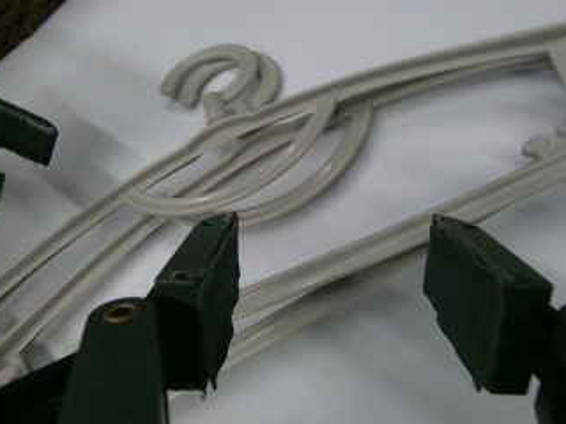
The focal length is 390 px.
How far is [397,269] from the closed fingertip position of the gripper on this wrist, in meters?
0.049

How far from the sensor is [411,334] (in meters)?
0.152

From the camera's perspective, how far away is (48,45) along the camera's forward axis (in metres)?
0.330

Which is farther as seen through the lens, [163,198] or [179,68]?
[179,68]

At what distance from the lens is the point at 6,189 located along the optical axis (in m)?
0.265

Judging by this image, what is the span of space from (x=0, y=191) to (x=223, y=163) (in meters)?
0.101

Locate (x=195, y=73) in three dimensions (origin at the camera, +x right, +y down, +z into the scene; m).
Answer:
(-0.057, -0.091, 0.254)

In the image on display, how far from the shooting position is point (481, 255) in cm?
7.7

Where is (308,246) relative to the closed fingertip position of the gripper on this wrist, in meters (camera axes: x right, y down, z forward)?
(0.000, 0.010, 0.070)

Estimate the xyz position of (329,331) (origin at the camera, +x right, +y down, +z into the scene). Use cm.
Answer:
(2.0, 5.1, 16.2)

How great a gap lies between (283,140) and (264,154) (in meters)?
0.013

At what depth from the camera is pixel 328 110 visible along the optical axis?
0.634ft

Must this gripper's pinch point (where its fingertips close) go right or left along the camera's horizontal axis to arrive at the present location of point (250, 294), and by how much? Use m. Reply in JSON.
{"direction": "left", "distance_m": 0.025}

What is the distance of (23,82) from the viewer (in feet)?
1.034

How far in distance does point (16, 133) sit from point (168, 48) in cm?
12.5

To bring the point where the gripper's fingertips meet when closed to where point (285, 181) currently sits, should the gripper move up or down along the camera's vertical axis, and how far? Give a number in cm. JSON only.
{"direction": "up", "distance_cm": 2.3}

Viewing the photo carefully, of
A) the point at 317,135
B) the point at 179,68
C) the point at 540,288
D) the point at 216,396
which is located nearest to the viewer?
the point at 540,288

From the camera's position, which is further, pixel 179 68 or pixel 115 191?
pixel 179 68

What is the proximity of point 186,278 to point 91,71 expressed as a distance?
282mm

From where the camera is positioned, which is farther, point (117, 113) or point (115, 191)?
point (117, 113)

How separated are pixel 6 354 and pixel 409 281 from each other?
20.0cm

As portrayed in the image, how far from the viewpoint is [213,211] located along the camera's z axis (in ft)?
0.652

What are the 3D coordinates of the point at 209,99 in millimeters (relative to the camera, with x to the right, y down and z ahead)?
(-42, -64, 221)

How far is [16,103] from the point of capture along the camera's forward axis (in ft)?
1.001

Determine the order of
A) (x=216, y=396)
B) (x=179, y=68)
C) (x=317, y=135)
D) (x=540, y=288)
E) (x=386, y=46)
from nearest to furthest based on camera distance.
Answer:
(x=540, y=288)
(x=216, y=396)
(x=317, y=135)
(x=386, y=46)
(x=179, y=68)

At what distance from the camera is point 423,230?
13.8 cm

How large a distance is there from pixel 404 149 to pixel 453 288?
4.59 inches
